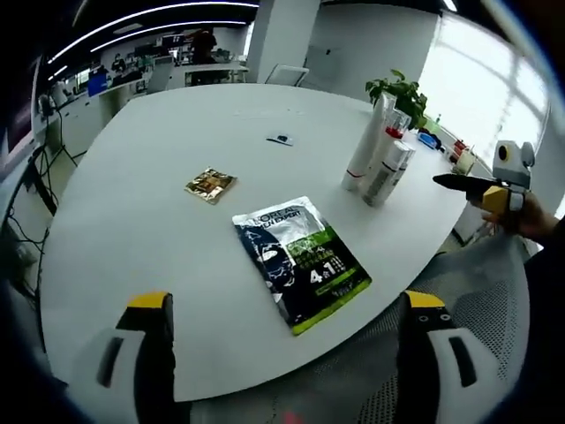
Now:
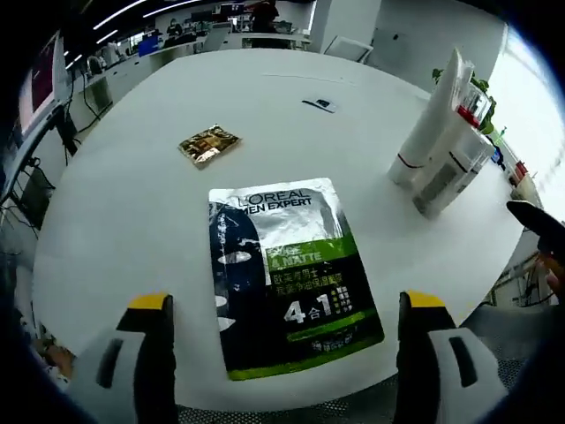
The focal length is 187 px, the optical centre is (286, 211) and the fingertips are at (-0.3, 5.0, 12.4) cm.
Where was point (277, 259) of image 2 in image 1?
[294, 249]
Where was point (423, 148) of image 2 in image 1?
[364, 162]
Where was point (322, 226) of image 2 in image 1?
[311, 225]
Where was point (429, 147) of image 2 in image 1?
[368, 161]
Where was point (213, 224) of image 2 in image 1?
[244, 239]
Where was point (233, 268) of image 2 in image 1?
[268, 262]
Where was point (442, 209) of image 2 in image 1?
[385, 199]
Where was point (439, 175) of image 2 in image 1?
[376, 179]
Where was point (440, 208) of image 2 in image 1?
[384, 199]
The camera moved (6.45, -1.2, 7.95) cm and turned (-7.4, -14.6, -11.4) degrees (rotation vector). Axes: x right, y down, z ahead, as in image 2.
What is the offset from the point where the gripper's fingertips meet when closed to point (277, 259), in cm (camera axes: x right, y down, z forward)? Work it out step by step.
Same point in image 1: (294, 249)
Lens distortion: small
Corrected for the turn = (294, 249) rotated by (7.4, 14.6, 11.4) degrees = (337, 231)
Shift in x = 337 − 277 = 60 px
Pixels from centre = 337 − 286 = 51 px
Depth = (focal length × move right − pixels from centre × move ahead) / shift = (187 × 6.45 − 51 × 7.95) / 60 = (1206.15 − 405.45) / 60 = 800.7 / 60 = 13.3 cm
Right of the camera ≈ -0.6 cm
Down from the camera ≈ 3.6 cm
Offset = (right, down, depth) − fingertips = (-0.6, 3.6, 13.3) − (-0.3, 5.0, 12.4) = (-0.3, -1.4, 0.9) cm
Between the fingers? maybe
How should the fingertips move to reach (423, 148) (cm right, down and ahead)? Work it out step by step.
Same point in image 1: (364, 162)
Lens distortion: too large to triangulate
Depth by eye ≈ 15.5 cm
Right of the camera ≈ 15.0 cm
Down from the camera ≈ -6.8 cm
Offset = (right, down, depth) − fingertips = (15.0, -6.8, 15.5) − (-0.3, 5.0, 12.4) = (15.3, -11.8, 3.1) cm
Between the fingers? no
